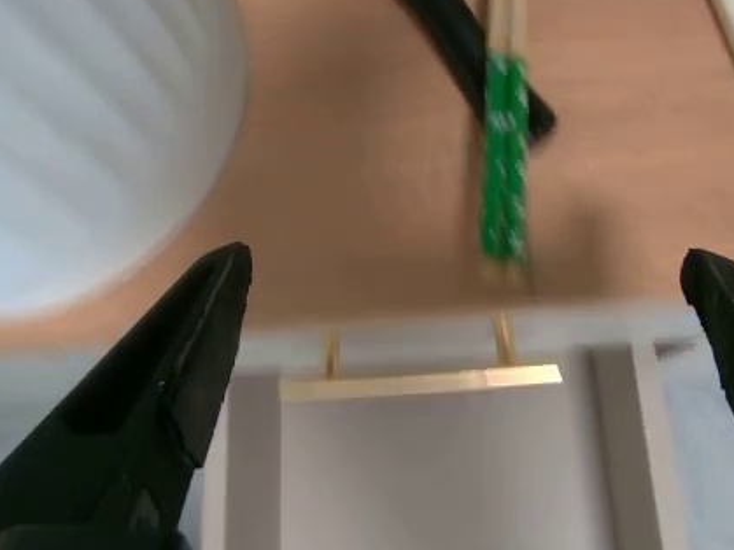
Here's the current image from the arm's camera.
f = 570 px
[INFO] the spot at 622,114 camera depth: 22 centimetres.
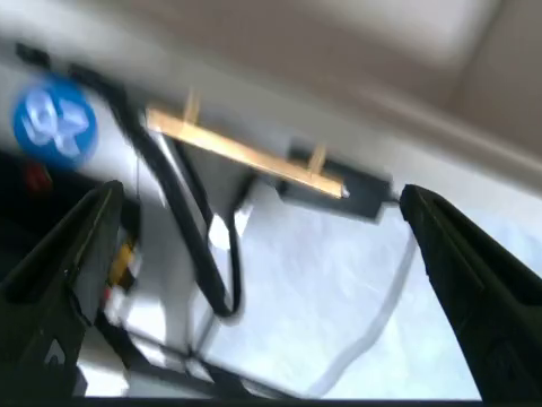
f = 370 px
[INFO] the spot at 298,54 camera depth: 31 centimetres.
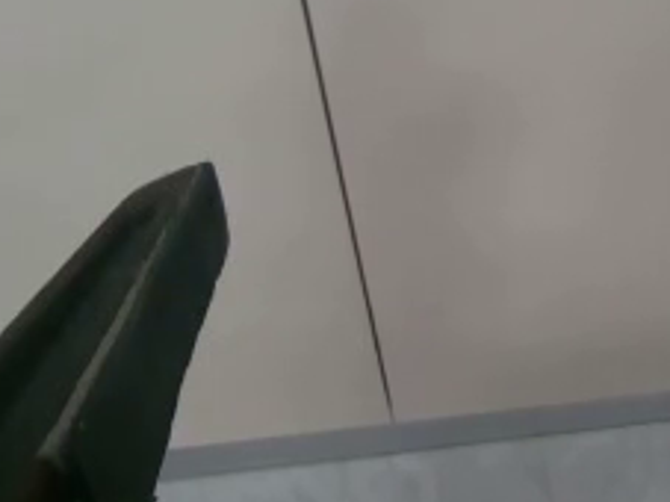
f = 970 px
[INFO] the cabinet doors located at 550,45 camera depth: 55 centimetres.
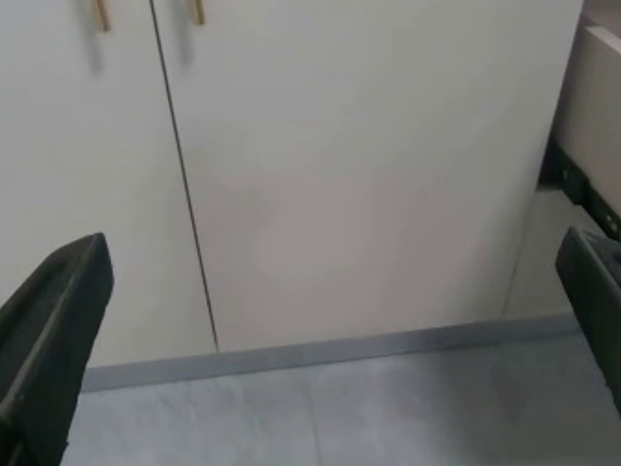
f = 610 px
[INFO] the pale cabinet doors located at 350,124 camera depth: 65 centimetres.
